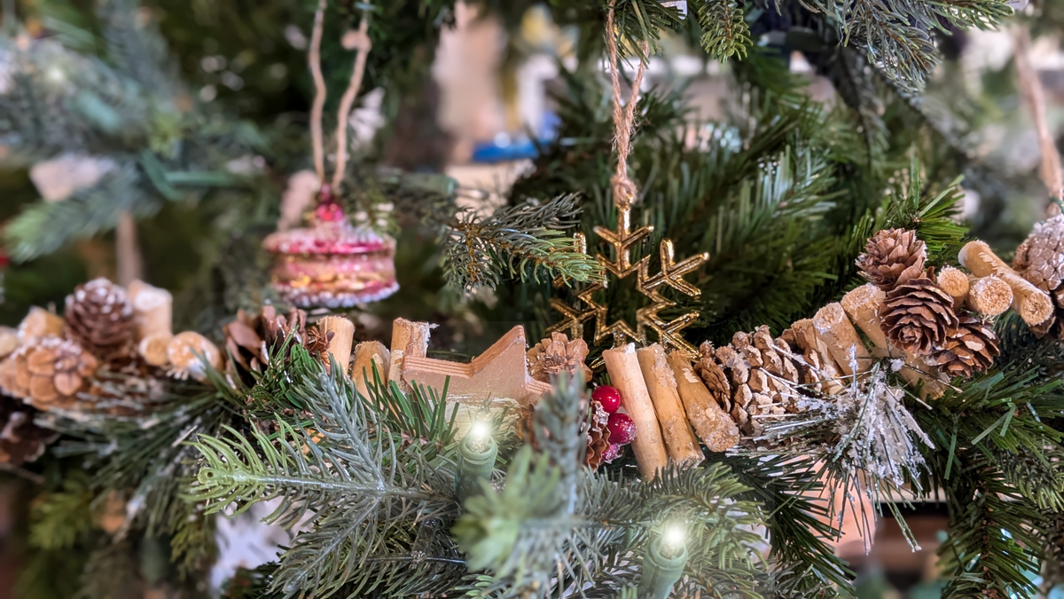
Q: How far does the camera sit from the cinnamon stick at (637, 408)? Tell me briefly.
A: I'd estimate 0.402 metres.
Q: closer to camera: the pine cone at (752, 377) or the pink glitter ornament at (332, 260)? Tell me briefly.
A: The pine cone is the nearer one.
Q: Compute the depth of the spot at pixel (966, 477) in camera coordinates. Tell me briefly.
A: It's roughly 0.426 metres from the lens.
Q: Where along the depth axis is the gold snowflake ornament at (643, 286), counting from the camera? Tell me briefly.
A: 0.444 metres or so.
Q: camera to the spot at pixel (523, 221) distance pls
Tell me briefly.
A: 0.423 metres from the camera.
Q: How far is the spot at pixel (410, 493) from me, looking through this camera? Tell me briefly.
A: It's 0.370 metres away.
